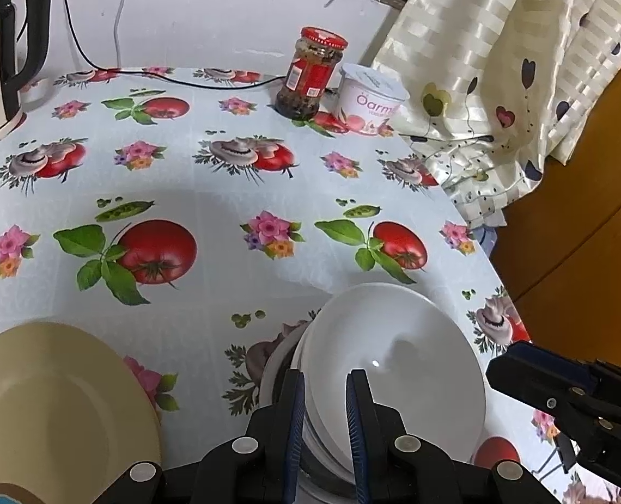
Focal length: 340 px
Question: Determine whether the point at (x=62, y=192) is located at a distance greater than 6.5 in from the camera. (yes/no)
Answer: yes

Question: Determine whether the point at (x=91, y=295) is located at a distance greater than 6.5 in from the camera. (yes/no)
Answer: yes

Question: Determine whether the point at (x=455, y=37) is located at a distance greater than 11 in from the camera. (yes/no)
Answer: yes

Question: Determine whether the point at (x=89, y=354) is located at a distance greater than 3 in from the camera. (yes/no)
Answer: yes

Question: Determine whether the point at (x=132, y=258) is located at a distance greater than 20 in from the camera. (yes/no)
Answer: no

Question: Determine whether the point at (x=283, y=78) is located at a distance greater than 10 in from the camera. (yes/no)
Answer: yes

